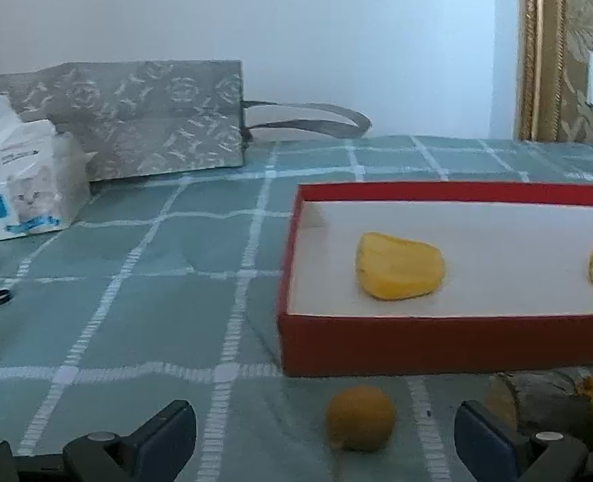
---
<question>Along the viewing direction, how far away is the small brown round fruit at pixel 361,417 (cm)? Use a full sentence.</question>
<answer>From the lens, the small brown round fruit at pixel 361,417 is about 18.4 cm away.</answer>
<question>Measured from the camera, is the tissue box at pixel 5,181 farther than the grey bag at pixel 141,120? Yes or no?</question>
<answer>No</answer>
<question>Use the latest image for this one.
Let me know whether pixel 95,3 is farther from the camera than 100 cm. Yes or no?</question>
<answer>No</answer>
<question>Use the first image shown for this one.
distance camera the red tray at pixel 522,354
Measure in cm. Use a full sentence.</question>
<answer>Measured from the camera, the red tray at pixel 522,354 is 22.2 cm away.</answer>
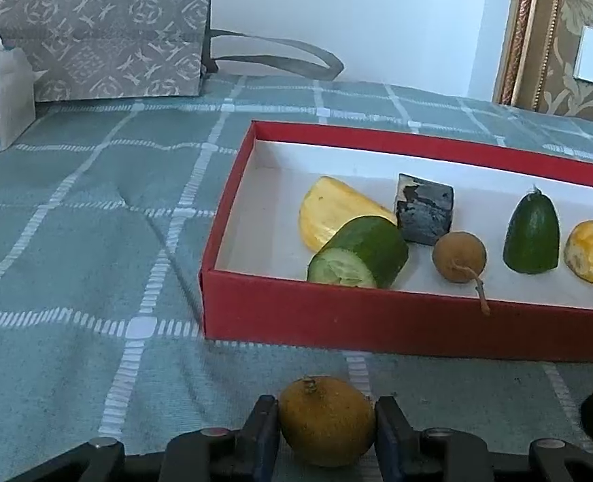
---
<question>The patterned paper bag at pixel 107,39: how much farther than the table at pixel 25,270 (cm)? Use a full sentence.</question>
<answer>Seen from the camera, the patterned paper bag at pixel 107,39 lies further off than the table at pixel 25,270 by about 22.3 cm.</answer>
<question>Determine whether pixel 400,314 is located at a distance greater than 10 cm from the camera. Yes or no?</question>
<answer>Yes</answer>
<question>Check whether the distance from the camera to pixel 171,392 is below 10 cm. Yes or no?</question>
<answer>No</answer>
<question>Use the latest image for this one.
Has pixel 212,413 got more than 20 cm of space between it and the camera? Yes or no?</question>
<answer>No</answer>
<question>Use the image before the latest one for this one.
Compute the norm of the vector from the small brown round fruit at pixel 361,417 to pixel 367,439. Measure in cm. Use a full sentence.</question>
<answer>The distance from the small brown round fruit at pixel 361,417 to pixel 367,439 is 1.0 cm.</answer>
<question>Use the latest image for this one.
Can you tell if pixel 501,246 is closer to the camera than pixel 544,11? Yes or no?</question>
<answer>Yes</answer>
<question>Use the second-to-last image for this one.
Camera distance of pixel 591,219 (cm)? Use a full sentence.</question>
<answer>Pixel 591,219 appears at a camera distance of 37.8 cm.</answer>
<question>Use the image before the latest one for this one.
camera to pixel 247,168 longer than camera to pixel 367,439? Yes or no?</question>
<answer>Yes</answer>
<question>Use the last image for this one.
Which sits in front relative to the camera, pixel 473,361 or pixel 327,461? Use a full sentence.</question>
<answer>Of pixel 473,361 and pixel 327,461, the one in front from the camera's view is pixel 327,461.</answer>
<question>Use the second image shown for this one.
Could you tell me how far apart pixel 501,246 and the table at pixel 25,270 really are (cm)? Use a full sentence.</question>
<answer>Measured point to point, pixel 501,246 and the table at pixel 25,270 are 26.8 cm apart.</answer>
